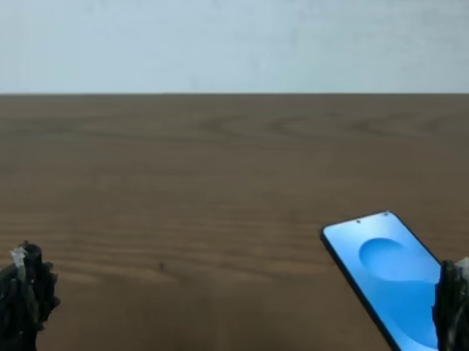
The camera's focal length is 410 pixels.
Tell me the distance from the viewpoint to the phone at (387, 263). (in centimetres)
32.5 cm
How far does the phone at (387, 263) sit to either side of the jaws in centimetres?
11.2 cm to the right
